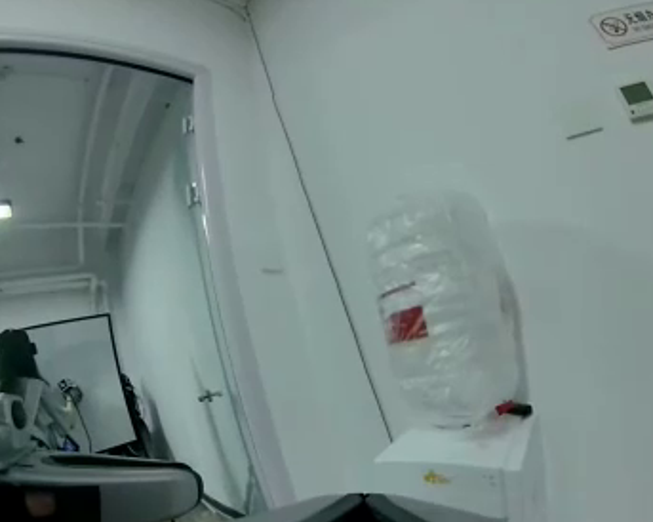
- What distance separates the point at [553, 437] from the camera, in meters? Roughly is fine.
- Somewhere near 0.45 m.
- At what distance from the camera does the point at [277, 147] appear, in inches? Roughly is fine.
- 46 in, roughly.
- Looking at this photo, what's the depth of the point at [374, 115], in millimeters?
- Close to 870 mm.
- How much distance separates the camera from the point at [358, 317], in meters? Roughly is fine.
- It's about 0.85 m away.
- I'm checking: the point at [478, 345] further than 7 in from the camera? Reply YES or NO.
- YES
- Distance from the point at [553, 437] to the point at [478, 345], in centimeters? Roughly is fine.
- They're about 36 cm apart.
